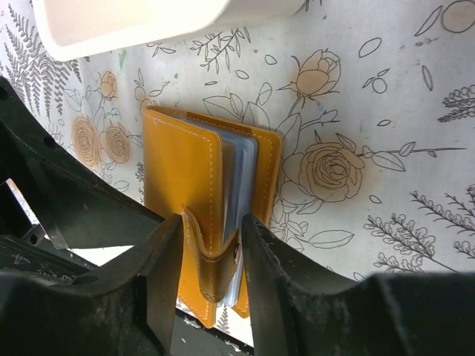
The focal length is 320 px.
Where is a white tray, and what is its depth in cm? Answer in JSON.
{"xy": [87, 27], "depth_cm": 13.6}
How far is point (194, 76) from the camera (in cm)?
16.5
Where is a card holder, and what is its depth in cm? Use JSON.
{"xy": [181, 144], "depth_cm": 14.4}
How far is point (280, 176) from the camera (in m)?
0.149
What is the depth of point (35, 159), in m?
0.157
